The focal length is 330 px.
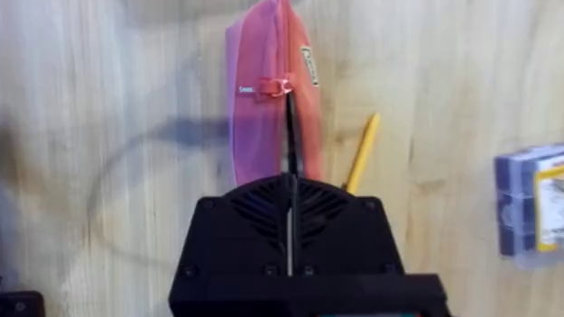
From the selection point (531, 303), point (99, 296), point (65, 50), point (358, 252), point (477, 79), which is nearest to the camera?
point (358, 252)

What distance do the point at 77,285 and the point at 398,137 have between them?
367 millimetres

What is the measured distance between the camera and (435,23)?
13.79 inches

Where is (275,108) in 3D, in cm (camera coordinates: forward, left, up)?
(24.6, 0.5, 3.7)

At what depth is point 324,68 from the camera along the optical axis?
1.110 feet

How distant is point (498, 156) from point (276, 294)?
38.8cm

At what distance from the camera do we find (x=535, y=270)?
42.0 centimetres

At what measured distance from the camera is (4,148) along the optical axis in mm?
304

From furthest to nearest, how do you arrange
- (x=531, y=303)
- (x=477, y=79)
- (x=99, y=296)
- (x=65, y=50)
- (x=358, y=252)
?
1. (x=531, y=303)
2. (x=477, y=79)
3. (x=99, y=296)
4. (x=65, y=50)
5. (x=358, y=252)

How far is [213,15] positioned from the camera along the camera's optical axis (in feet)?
1.03

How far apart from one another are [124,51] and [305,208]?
25.2 centimetres

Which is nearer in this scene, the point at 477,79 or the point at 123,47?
the point at 123,47

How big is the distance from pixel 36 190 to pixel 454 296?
475 mm

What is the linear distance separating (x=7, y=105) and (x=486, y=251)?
535 mm

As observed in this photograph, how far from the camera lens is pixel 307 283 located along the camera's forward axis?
102mm

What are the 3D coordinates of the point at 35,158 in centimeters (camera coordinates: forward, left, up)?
(31.0, 22.9, 0.0)

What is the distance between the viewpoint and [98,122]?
12.32 inches

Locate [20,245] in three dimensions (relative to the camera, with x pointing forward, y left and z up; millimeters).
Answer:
(320, 250, -84)

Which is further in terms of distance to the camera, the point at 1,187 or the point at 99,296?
the point at 99,296

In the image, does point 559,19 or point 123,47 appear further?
point 559,19

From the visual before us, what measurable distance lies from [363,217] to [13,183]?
330 millimetres

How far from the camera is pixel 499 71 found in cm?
37.1

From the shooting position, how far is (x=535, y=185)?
357 millimetres
